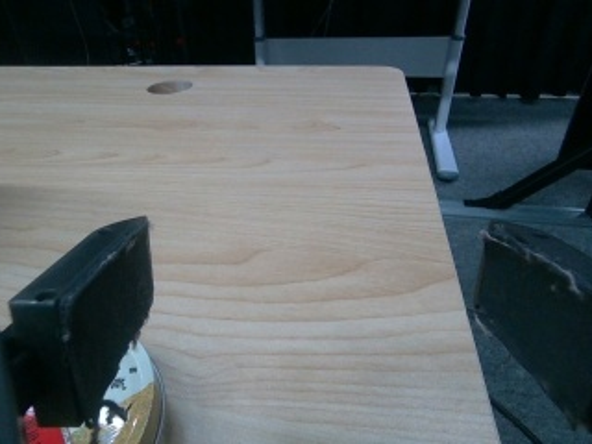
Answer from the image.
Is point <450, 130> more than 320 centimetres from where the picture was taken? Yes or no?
No.

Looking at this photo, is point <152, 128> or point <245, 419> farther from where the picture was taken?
Looks like point <152, 128>.

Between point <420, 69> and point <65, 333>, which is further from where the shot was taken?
Point <420, 69> sits farther back.

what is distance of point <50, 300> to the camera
6.0 centimetres from the camera.

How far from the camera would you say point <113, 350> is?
Approximately 7.8 centimetres.

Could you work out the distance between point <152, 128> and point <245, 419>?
Straight line: 27.2 centimetres.

